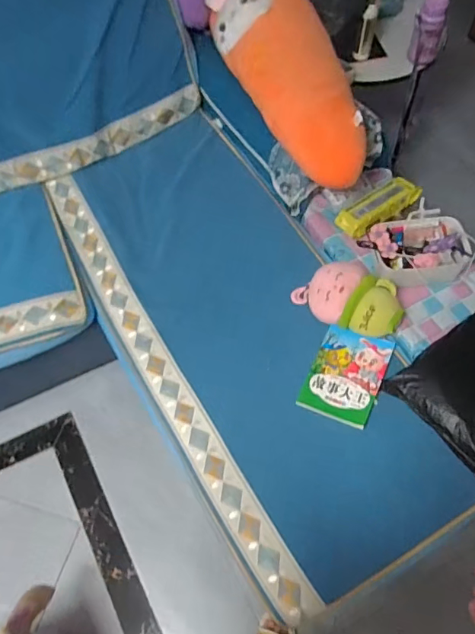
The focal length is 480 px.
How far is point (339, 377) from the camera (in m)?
1.194
